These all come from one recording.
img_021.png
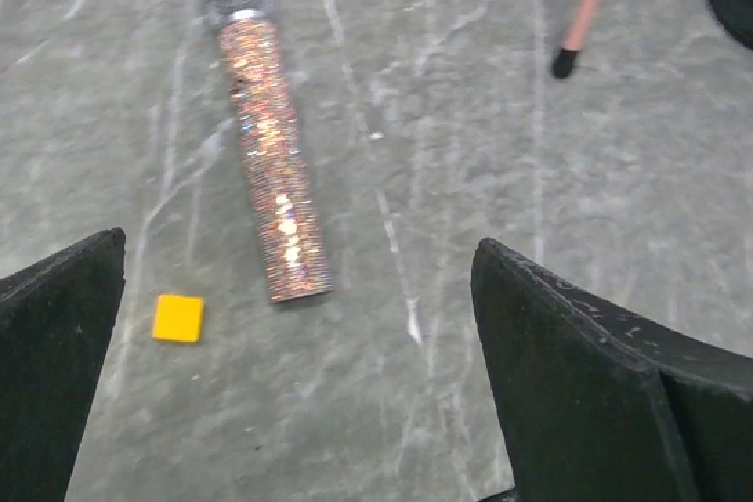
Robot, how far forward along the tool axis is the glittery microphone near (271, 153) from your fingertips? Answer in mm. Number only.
166

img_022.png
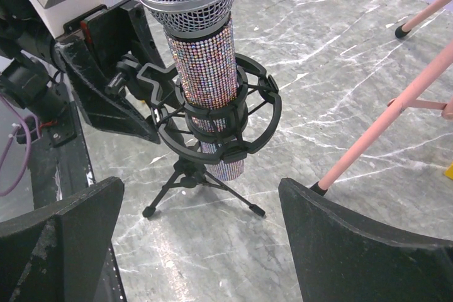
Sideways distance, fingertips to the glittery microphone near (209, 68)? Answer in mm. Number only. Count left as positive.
-6

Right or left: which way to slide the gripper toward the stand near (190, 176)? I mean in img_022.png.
left

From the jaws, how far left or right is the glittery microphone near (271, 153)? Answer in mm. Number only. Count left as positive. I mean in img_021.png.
27

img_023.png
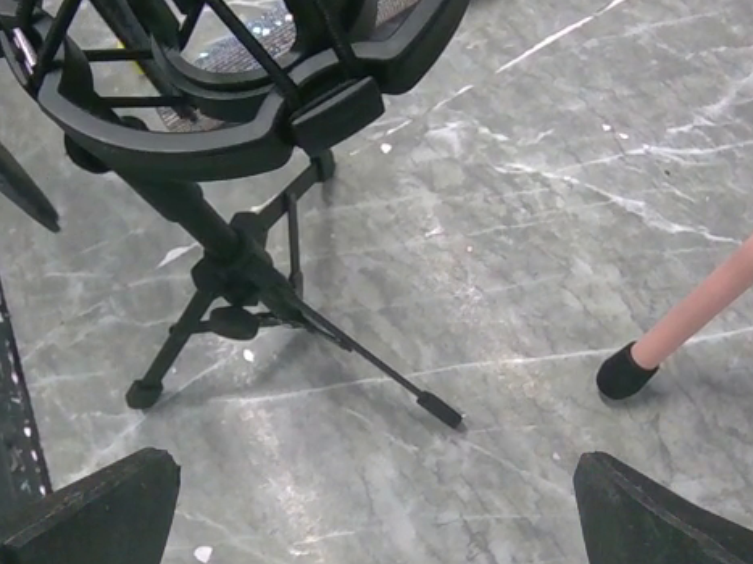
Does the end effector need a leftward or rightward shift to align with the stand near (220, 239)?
left

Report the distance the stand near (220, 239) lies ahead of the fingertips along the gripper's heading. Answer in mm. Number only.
143

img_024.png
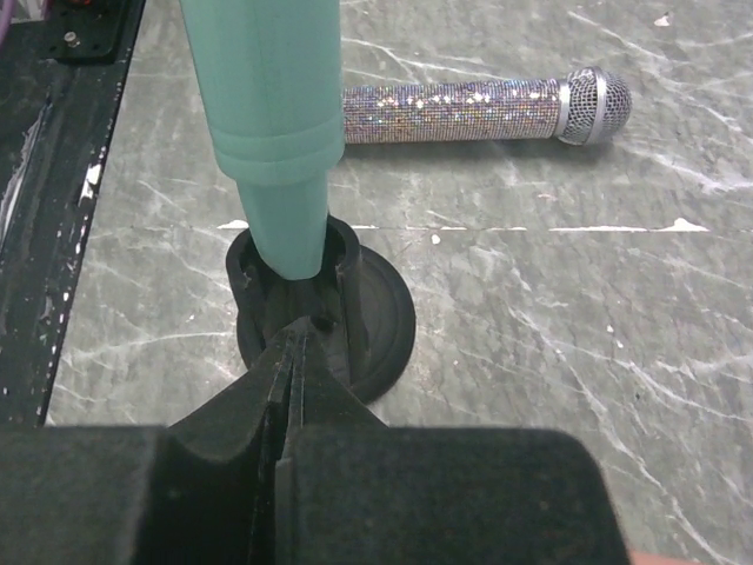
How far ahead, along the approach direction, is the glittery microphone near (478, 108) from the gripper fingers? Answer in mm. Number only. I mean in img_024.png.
225

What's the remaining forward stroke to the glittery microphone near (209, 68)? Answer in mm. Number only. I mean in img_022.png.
52

